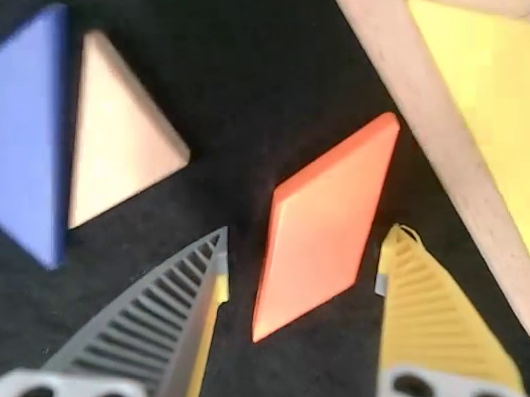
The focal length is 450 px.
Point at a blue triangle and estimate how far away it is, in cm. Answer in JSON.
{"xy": [8, 129], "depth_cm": 9.5}
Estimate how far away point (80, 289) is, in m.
0.126
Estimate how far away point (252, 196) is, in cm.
11.3
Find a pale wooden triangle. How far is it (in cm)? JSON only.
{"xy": [119, 143], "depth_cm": 9.7}
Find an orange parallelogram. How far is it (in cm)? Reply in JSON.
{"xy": [323, 223], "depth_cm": 11.0}
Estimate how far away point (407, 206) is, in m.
0.117
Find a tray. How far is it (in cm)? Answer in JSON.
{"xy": [428, 108], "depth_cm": 9.9}
